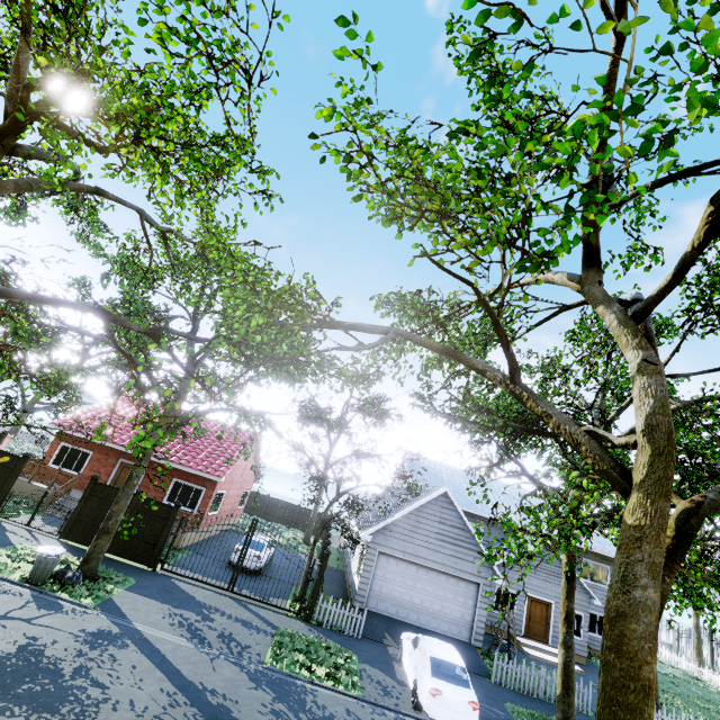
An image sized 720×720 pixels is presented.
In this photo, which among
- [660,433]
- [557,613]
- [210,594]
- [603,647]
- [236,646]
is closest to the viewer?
[603,647]

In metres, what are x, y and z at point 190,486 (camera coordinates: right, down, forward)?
(-9.82, 7.34, 20.88)

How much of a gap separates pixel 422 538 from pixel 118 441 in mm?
17794

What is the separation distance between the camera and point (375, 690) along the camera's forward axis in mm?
11070

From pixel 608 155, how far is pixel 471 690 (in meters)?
13.9

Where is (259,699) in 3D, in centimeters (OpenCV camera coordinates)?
(-251, 844, 896)

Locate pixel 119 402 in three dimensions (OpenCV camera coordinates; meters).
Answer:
(-16.84, 2.96, 25.23)

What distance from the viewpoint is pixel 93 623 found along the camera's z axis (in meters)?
9.94

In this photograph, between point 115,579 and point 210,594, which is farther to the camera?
point 210,594

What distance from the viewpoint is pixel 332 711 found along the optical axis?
940cm

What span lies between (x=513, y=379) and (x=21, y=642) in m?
12.2

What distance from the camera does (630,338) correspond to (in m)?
5.10

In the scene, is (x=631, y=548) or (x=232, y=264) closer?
(x=631, y=548)

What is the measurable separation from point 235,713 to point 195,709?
0.91m

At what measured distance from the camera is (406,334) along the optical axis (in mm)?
7195

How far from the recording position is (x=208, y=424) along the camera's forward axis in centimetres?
2611

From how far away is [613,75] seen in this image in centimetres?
562

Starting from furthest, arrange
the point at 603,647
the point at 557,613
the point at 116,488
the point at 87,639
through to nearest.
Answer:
the point at 557,613 → the point at 116,488 → the point at 87,639 → the point at 603,647

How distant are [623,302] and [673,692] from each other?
2793 cm

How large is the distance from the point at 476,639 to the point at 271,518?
2493cm

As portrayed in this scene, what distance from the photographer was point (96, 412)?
76.0 feet

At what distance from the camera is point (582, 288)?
6117mm

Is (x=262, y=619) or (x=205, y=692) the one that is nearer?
(x=205, y=692)
